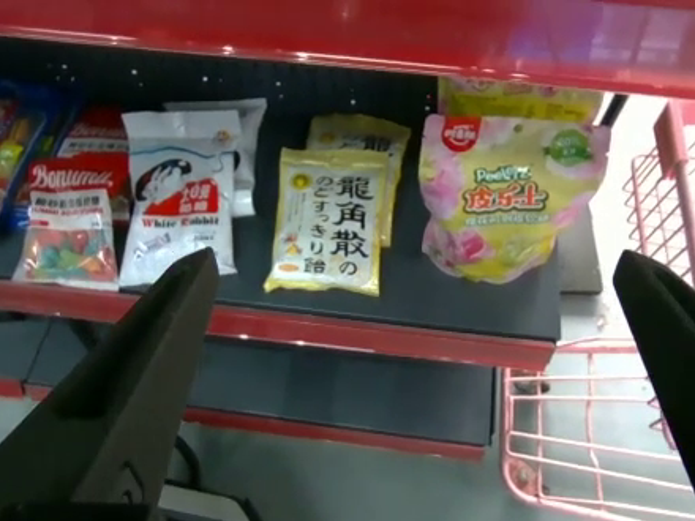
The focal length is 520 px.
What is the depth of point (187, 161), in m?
0.621
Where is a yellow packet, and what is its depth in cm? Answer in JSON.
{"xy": [324, 253], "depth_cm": 59.2}
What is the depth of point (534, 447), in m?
0.968
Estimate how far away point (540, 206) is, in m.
0.501
